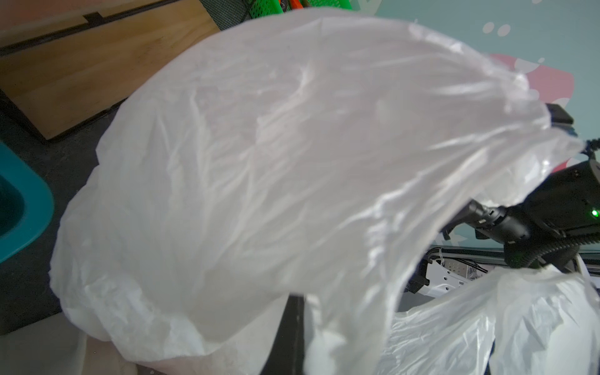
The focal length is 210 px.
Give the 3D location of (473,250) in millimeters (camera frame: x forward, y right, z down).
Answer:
(706, 572, 218)

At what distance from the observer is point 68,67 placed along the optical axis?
24.4cm

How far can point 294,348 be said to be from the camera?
2.68 inches

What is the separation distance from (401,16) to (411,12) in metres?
0.02

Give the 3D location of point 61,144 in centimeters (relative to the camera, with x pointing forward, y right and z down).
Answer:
(24.0, -27.9, -3.9)

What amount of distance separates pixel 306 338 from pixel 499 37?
62.9cm

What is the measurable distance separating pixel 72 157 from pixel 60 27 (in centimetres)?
17.0

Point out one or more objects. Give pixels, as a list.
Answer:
- teal bin [22, 208]

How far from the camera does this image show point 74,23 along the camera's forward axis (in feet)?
0.47

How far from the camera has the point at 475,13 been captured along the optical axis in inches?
17.09

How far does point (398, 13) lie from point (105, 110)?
2.018 feet

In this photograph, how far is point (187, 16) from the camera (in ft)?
1.12

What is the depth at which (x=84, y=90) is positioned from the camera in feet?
0.82

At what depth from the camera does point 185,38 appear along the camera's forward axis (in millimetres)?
334

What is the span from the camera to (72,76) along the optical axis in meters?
0.24
